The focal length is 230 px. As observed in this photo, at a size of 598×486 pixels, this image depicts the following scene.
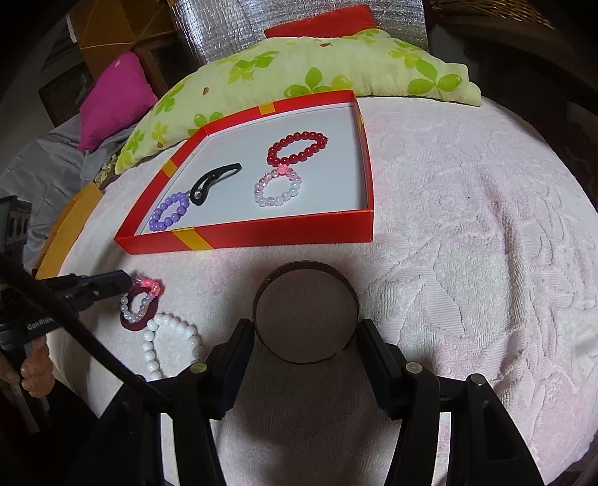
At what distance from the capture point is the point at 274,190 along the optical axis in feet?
0.641

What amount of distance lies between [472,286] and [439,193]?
91 mm

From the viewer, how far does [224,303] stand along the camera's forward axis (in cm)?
15.1

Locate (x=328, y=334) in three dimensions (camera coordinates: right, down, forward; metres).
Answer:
(0.014, 0.040, 0.124)

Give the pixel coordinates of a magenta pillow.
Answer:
(111, 97)

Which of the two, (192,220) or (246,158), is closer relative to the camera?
(192,220)

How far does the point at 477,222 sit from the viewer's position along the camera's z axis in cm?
14.2

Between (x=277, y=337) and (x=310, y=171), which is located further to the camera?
(x=310, y=171)

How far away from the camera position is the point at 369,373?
0.292 ft

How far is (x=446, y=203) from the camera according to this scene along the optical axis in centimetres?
15.9

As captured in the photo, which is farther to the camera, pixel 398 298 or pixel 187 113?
pixel 187 113

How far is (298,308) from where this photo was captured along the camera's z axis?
13.6 cm

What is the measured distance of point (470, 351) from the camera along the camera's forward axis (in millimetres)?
97

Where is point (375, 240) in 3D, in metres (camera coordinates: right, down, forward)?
(0.049, -0.016, 0.150)

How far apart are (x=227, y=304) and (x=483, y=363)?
0.167m

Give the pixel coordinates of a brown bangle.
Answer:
(305, 312)

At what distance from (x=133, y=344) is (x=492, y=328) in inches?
10.69

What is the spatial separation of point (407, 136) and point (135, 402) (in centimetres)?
31.6

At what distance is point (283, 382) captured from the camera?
0.377 feet
